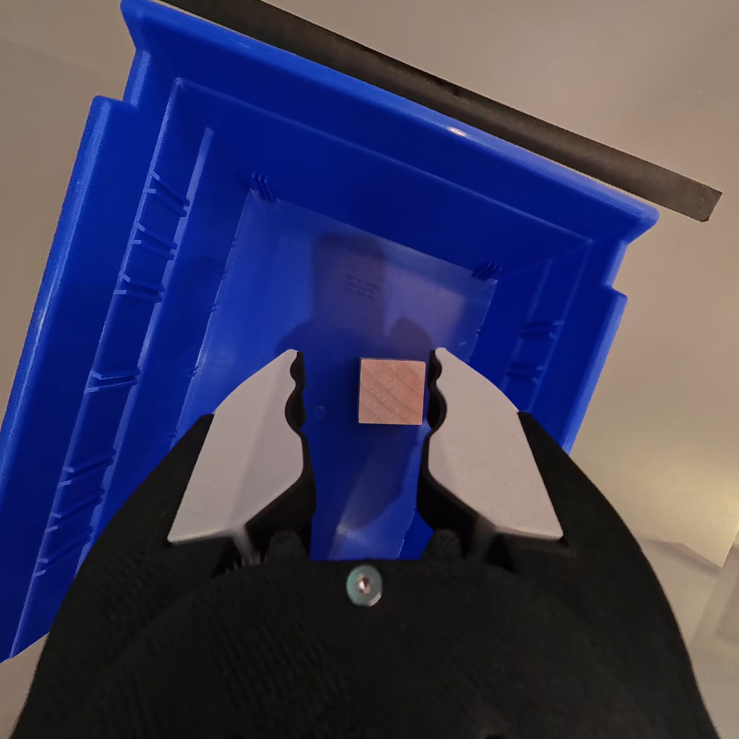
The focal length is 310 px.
The z-distance from the camera to the pale table @ (639, 360) is 0.237 metres.
In the depth comparison of the dark strip @ (520, 120) and point (81, 265), the closer one is point (81, 265).
Taking depth into account, the pale table @ (639, 360) and the dark strip @ (520, 120) are 0.197 metres apart.
The distance from point (269, 107) to point (589, 136) is 0.225 metres.
The picture puts point (589, 136) at a depth of 0.221 metres.
The camera is separated from point (286, 106) by 0.129 metres.
Point (253, 432) appears at a camera distance of 0.086 metres.
